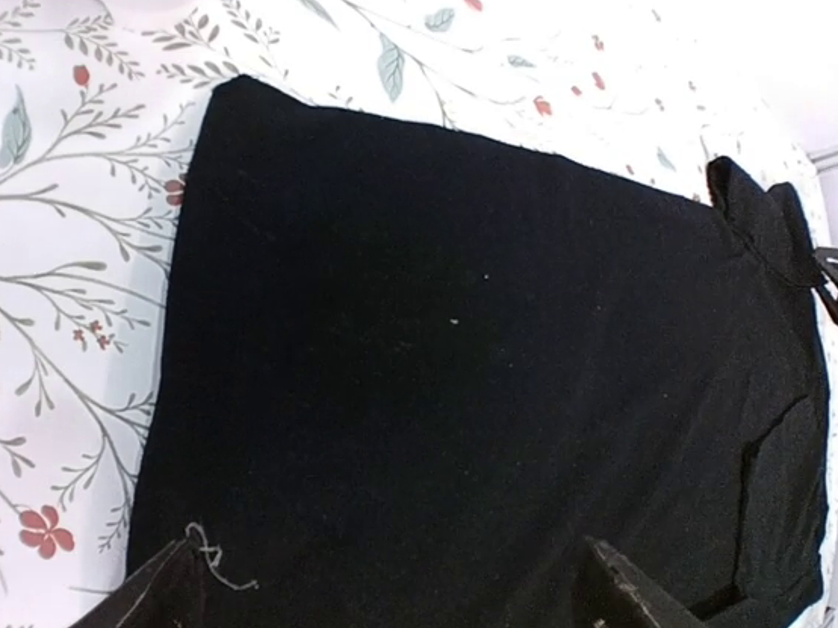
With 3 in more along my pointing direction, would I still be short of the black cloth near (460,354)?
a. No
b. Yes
b.
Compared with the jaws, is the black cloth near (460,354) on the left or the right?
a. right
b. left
a.
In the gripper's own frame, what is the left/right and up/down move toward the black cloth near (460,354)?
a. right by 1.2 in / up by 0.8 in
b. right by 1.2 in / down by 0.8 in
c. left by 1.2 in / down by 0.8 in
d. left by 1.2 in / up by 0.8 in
b.
